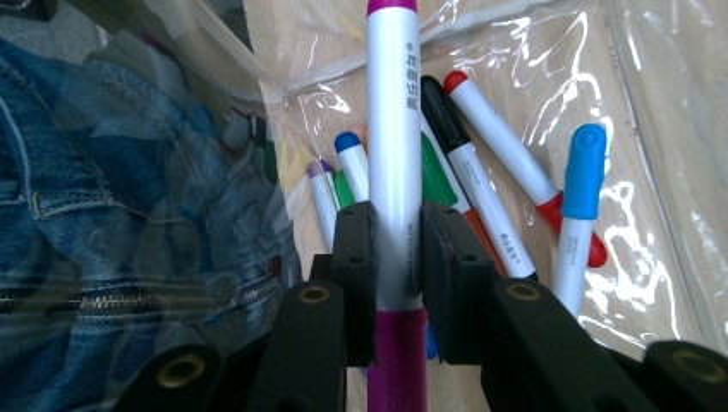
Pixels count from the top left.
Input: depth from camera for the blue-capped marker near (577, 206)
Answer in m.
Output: The blue-capped marker near (577, 206) sits about 0.186m away.
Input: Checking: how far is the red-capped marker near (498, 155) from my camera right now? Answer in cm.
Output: Approximately 21.3cm.
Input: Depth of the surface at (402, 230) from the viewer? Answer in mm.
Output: Approximately 102mm.
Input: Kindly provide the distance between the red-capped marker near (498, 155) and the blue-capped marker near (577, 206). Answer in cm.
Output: Best guess: 5.0cm.
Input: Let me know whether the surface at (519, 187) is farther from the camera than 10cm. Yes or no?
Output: yes
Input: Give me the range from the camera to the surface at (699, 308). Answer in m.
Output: Looks like 0.208m.
